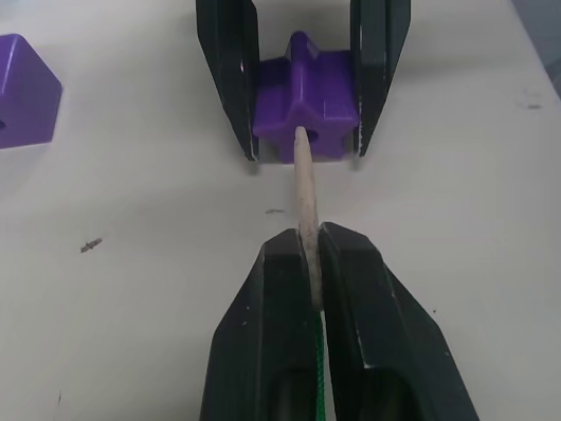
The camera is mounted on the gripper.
Quick sanity check: the spot at pixel (198, 140) more than 89 mm out from the camera?
yes
Quick sanity check: the spot at pixel (381, 153) more than 300 mm out from the camera?
no
Quick sanity check: the spot at pixel (42, 63) more than 300 mm out from the camera?
no
Quick sanity check: the spot at pixel (543, 130) more than 300 mm out from the camera?
no
Quick sanity check: the spot at pixel (202, 19) more than 99 mm out from the camera?
yes
Quick sanity check: the spot at pixel (38, 127) more than 300 mm out from the camera?
no
dist the spot at pixel (381, 153) to the spot at pixel (118, 94)? Reply in plain English.
It comes to 106 mm.
